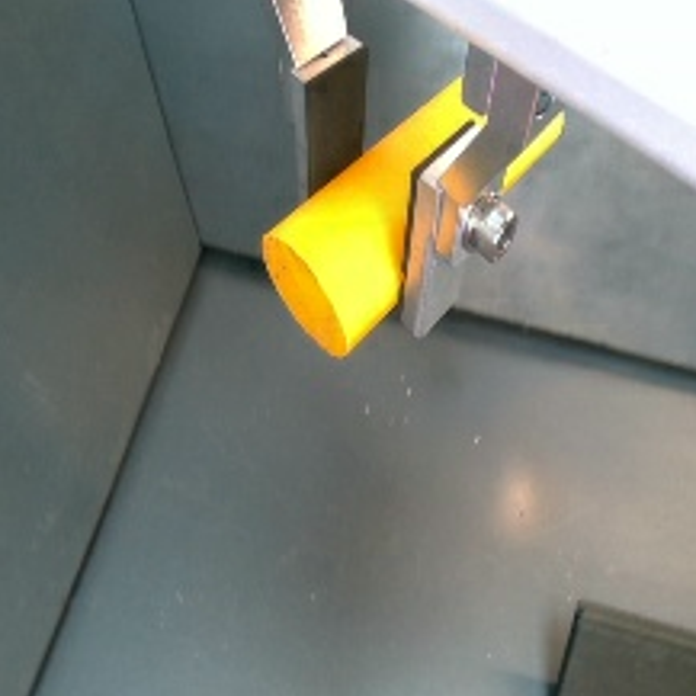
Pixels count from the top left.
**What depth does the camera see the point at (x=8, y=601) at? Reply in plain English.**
0.192m.

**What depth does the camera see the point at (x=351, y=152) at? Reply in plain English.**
0.162m.

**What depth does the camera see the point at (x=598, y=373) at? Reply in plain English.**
0.283m.

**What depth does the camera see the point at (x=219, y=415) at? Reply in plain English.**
0.258m.

